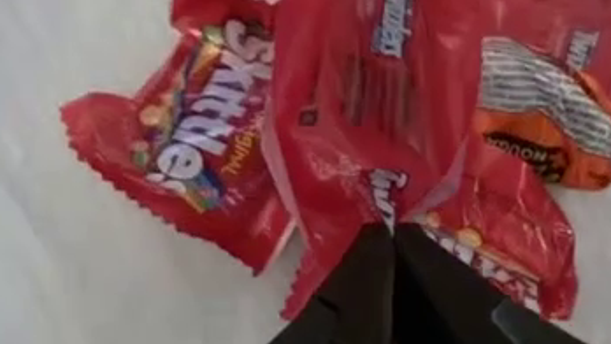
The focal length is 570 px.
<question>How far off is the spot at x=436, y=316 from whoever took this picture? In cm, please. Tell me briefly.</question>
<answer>Roughly 7.6 cm from the viewpoint.</answer>
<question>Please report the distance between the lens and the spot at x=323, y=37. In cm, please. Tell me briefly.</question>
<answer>Maybe 11.0 cm.</answer>
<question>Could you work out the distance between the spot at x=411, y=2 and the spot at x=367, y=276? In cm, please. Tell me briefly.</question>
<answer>About 5.5 cm, straight-line.</answer>
